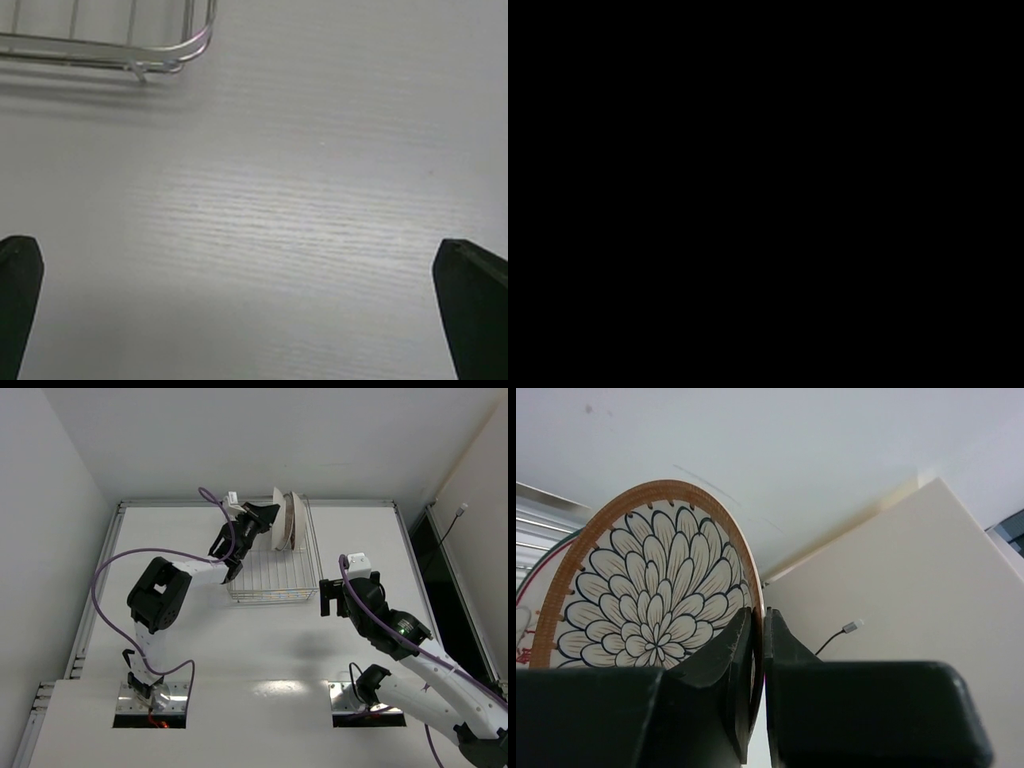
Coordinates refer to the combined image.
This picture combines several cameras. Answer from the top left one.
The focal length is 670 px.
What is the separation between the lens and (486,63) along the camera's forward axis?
15.10 inches

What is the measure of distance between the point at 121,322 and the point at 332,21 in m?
0.202

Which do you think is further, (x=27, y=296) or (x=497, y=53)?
(x=497, y=53)

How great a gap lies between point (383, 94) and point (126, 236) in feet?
0.530

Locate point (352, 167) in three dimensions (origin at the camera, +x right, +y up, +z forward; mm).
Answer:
(54, 13, 368)

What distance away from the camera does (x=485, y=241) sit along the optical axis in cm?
37.0

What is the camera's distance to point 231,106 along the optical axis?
1.200ft

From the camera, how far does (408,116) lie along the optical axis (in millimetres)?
375

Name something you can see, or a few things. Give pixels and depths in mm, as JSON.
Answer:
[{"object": "dish rack", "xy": [182, 53], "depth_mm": 329}]

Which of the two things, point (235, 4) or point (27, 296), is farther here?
point (235, 4)

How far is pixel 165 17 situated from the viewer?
1.208 feet

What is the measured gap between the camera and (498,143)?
37.8 centimetres

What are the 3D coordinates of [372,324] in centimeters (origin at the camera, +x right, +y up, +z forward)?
(6.3, -7.1, 35.9)

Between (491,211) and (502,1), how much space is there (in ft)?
0.411

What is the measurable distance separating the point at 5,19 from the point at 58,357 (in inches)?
7.21

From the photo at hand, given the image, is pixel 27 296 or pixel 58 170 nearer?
pixel 27 296

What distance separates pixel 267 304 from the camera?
35.5 cm

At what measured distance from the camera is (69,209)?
0.351 meters
